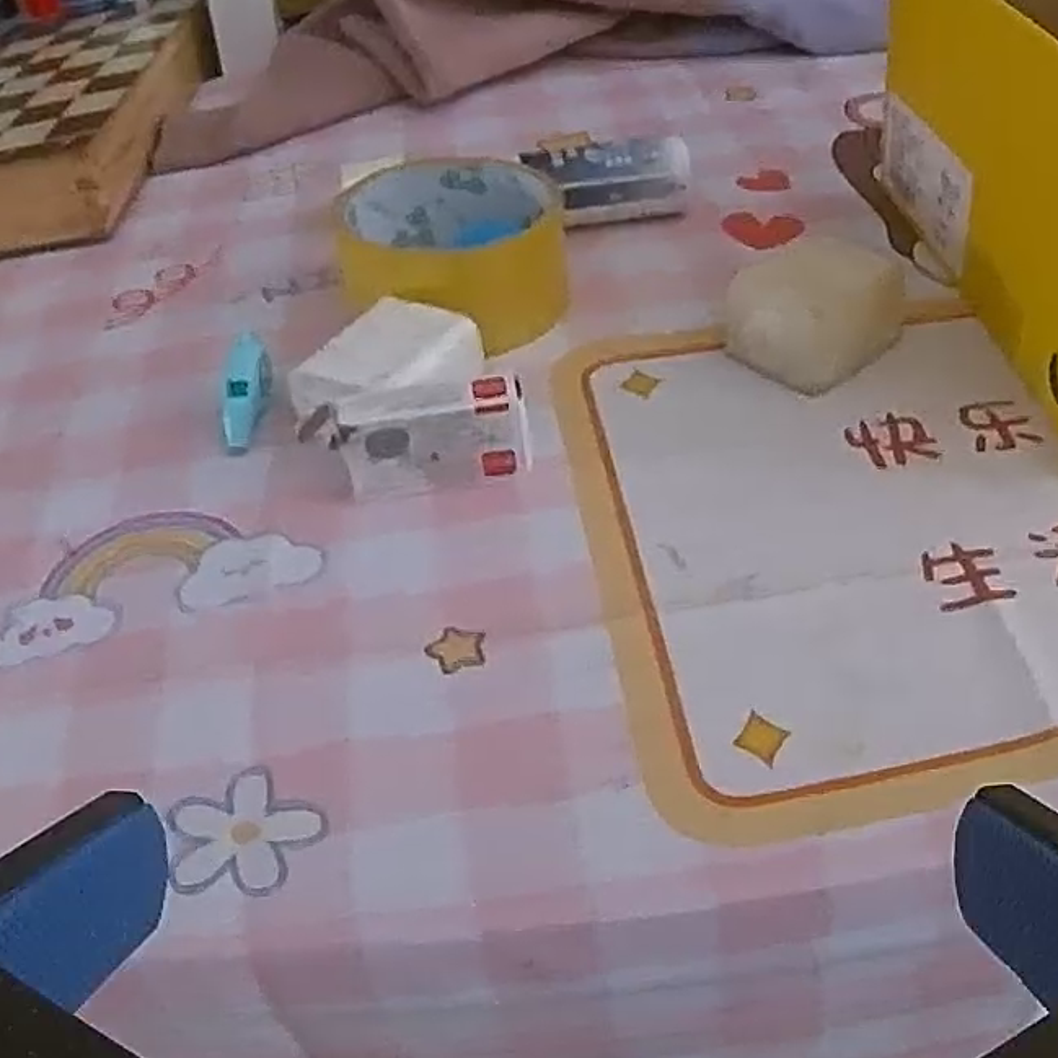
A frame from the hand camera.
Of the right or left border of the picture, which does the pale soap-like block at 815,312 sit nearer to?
right
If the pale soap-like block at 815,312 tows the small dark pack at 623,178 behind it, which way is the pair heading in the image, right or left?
right
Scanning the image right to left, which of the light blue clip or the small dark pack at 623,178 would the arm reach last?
the light blue clip
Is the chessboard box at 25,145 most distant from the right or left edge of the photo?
right
